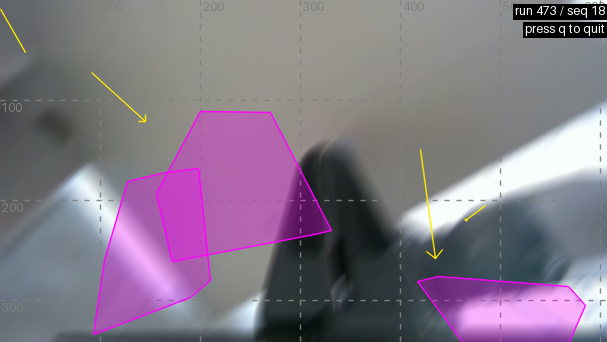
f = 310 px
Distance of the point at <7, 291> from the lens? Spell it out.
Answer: Five hundred fifty-five millimetres
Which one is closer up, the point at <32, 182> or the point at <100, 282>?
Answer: The point at <32, 182>
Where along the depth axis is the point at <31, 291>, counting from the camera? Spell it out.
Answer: Five hundred seventy-four millimetres
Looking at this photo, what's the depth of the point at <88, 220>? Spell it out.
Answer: Six hundred fifty-four millimetres
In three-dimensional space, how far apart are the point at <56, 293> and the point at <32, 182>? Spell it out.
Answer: Two hundred twenty-two millimetres
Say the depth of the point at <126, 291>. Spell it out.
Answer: Six hundred fifty-seven millimetres
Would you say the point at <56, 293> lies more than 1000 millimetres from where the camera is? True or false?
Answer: False
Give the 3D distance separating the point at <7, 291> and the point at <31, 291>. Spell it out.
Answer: Thirty-four millimetres
